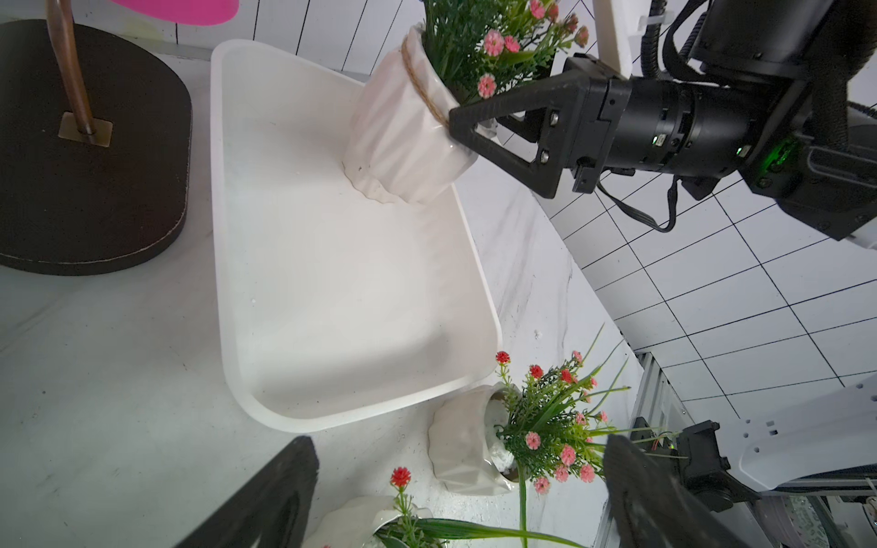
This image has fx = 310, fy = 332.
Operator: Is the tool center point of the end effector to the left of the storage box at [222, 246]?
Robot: No.
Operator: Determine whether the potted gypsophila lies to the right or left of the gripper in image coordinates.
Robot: Left.
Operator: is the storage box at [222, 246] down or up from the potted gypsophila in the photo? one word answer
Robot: Down.
